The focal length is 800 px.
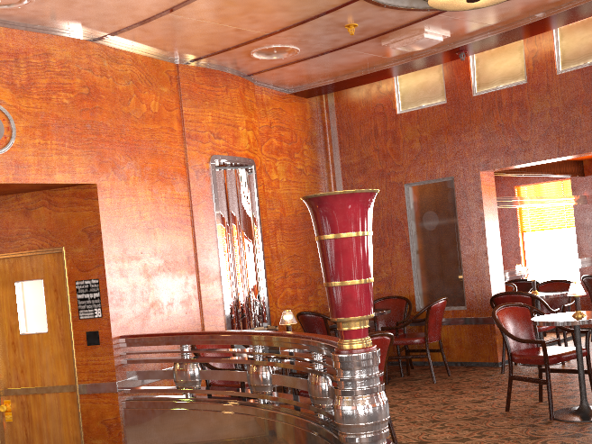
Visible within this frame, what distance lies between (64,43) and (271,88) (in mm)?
2833

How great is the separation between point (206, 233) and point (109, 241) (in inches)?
46.0

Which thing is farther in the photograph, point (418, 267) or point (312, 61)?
point (418, 267)

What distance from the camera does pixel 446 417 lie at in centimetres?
603

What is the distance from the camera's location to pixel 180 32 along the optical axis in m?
6.50

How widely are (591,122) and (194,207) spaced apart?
3.72 meters

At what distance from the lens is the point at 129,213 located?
21.4 ft

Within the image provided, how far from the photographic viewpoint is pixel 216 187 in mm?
7404

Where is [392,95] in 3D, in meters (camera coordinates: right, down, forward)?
(1.09, -1.43, 9.01)

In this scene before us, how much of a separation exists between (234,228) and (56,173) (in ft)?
7.35

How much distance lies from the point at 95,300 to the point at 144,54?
2130 mm

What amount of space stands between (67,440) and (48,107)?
2.59 m

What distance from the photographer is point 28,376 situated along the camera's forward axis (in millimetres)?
6506

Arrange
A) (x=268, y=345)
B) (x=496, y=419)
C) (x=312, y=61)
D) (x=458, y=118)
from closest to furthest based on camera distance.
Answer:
(x=268, y=345) → (x=496, y=419) → (x=312, y=61) → (x=458, y=118)

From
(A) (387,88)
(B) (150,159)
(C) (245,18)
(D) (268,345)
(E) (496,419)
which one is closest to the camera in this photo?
(D) (268,345)

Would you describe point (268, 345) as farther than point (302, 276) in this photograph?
No

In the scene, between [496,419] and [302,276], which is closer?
[496,419]

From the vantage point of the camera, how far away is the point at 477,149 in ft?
27.1

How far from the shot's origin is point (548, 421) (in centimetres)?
551

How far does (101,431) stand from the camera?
6208mm

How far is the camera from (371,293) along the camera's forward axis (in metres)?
3.85

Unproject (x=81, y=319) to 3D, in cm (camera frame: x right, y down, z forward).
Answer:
(-165, 75, 627)

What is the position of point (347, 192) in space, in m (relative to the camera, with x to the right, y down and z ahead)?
(0.24, -0.14, 3.73)
